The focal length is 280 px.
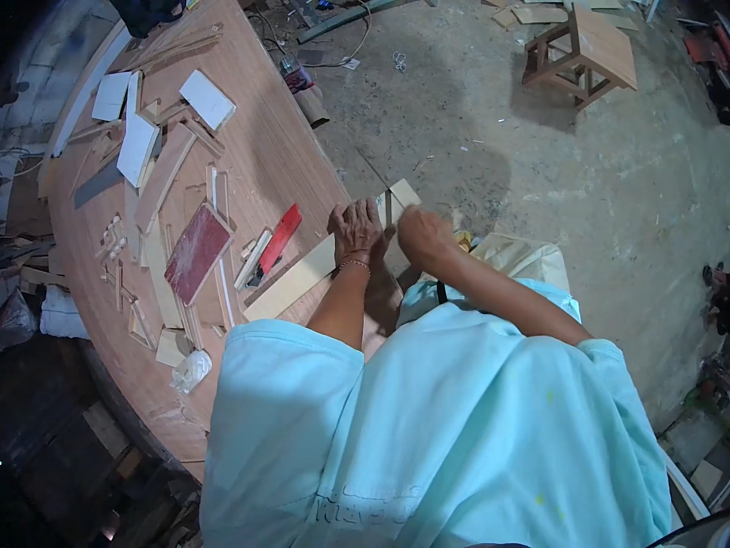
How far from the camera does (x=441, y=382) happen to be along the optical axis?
0.618 feet

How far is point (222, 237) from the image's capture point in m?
0.483

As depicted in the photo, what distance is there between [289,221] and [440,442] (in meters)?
0.435

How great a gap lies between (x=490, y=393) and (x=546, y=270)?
18.18 inches

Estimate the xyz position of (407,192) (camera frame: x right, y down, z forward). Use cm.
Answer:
(6.8, -13.4, 44.3)

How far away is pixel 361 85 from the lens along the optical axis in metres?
1.073

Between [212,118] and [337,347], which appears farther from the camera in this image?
[212,118]

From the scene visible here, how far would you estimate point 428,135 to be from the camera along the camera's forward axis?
1.113 meters

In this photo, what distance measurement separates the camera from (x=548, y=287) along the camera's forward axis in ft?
1.297

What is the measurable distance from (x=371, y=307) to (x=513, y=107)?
3.935 feet

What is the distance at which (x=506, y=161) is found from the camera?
1.087 metres

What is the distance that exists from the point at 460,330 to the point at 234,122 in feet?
1.776

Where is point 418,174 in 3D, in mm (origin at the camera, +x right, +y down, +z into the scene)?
(227, -435, 1164)

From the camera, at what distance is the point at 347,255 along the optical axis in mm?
464

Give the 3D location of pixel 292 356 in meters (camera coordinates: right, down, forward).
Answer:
(-0.061, 0.068, 0.223)

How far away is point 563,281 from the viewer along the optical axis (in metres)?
0.519

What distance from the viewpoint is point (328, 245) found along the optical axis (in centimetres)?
48.7

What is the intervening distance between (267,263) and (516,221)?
1.120 metres

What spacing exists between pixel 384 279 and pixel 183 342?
1.743ft
